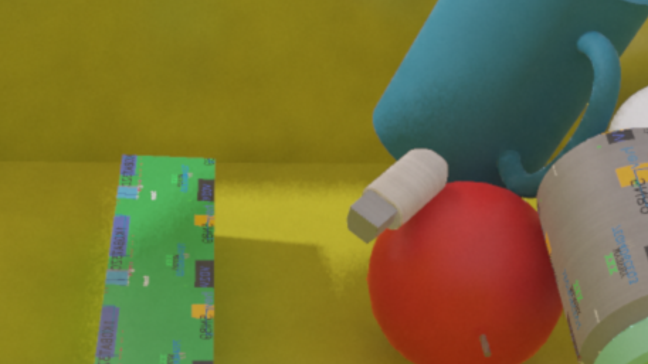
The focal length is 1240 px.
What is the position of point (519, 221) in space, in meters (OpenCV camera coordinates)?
(0.074, 0.015, 0.469)

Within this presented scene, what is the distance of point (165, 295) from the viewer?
0.471 metres

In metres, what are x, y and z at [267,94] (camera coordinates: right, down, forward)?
(-0.028, -0.044, 0.622)

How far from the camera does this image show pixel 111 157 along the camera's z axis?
2.083 feet

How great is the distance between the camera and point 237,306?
1.762 ft

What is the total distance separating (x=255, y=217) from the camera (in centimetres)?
59.8

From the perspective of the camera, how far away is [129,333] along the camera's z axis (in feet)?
1.474

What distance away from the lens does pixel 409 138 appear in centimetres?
51.5

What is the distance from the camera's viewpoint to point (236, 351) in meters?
0.511

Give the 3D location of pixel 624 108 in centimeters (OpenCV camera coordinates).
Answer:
(14.9, -3.7, 61.6)

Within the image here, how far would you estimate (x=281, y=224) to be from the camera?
1.950ft

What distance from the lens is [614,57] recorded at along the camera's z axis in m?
0.460
